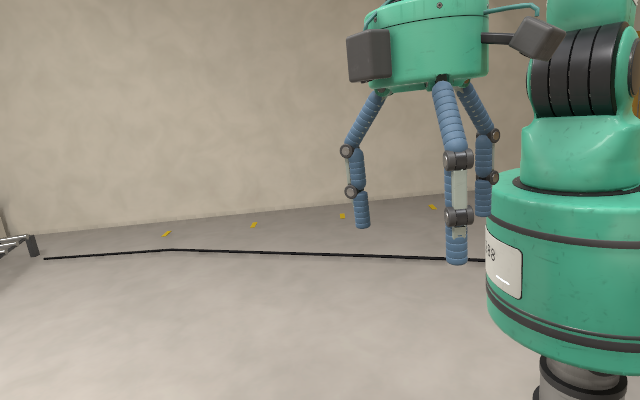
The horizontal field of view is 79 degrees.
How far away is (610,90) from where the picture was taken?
55.8 cm

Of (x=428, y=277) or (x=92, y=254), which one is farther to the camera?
(x=92, y=254)

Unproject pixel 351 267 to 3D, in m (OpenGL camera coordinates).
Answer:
(0.233, -0.499, -2.894)

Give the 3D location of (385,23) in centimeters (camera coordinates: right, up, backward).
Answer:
(5.0, 13.5, -30.0)

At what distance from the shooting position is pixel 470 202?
4.154 meters

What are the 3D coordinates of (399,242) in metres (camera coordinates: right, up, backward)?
(0.664, -0.355, -3.271)

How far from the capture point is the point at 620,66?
0.548 metres

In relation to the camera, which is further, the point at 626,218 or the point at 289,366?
the point at 289,366

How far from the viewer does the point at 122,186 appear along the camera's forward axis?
4.641 meters

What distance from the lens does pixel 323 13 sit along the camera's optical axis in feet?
13.625

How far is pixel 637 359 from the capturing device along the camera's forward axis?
1.863 feet

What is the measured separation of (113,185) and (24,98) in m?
1.326

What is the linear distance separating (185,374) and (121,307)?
1041mm

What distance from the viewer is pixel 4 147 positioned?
4.538 meters

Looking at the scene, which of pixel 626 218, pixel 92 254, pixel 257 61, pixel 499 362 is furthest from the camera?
pixel 257 61

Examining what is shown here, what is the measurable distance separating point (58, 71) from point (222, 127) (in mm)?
1879

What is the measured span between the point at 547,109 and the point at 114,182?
487.7 cm

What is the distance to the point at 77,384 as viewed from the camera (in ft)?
6.301

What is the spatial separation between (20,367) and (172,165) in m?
2.788

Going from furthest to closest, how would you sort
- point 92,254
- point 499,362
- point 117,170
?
point 117,170 → point 92,254 → point 499,362

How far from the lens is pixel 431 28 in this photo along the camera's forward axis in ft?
0.935

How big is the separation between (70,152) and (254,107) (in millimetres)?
2220

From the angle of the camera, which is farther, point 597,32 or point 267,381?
point 267,381
